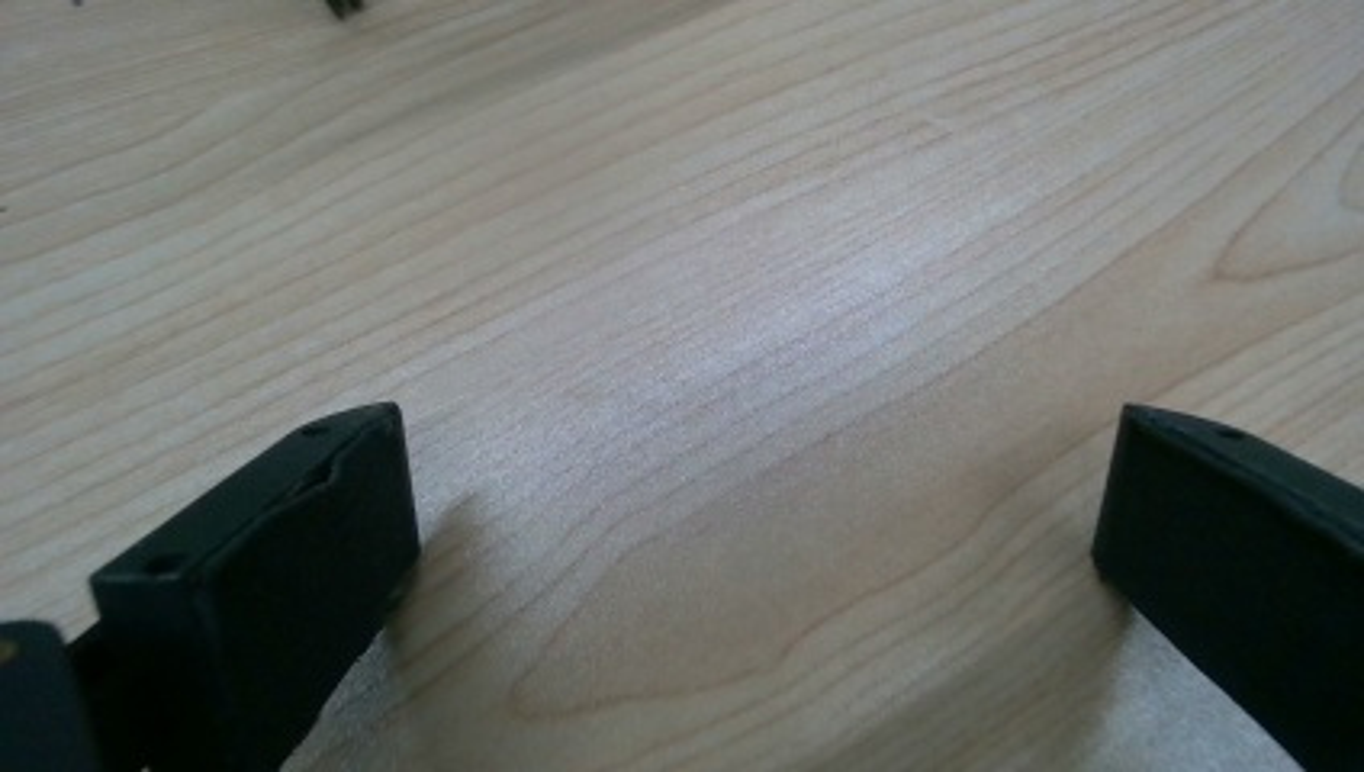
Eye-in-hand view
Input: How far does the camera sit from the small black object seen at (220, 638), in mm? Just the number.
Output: 62
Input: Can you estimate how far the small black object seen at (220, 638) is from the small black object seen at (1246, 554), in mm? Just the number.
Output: 102
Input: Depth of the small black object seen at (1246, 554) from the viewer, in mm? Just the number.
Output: 73
